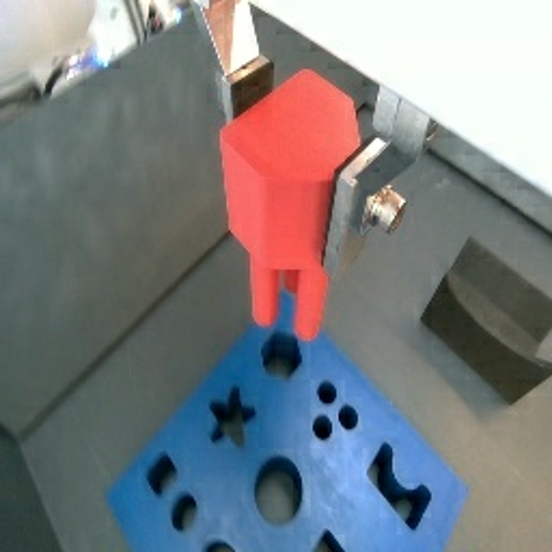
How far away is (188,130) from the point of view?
0.440 metres

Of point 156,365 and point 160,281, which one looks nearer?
point 156,365

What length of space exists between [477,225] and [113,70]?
20.32 inches

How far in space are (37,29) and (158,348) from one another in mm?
606

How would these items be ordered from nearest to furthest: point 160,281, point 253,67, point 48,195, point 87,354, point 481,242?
point 253,67
point 48,195
point 87,354
point 160,281
point 481,242

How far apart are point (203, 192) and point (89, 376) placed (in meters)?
0.221

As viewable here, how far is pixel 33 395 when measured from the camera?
364 mm

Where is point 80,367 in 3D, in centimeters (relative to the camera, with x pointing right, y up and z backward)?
(-21.9, -7.8, -38.8)

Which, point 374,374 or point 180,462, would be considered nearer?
point 180,462

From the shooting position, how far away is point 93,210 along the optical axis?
1.265ft

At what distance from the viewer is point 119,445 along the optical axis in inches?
14.22

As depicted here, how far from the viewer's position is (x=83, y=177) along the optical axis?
0.378m

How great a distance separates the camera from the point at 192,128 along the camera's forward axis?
44.3cm

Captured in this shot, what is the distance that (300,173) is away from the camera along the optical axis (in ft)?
0.401

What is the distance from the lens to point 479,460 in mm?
356

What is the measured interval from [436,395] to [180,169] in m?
0.375

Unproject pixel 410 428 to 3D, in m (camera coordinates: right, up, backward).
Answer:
(0.134, -0.107, -0.320)

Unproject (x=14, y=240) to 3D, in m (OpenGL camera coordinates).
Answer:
(-0.265, 0.030, -0.347)

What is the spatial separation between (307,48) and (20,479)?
0.559m

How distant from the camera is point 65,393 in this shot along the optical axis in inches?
15.08

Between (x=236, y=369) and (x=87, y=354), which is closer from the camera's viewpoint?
(x=236, y=369)

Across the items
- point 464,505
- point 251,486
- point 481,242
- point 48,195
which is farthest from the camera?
point 481,242

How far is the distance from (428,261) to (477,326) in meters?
0.119
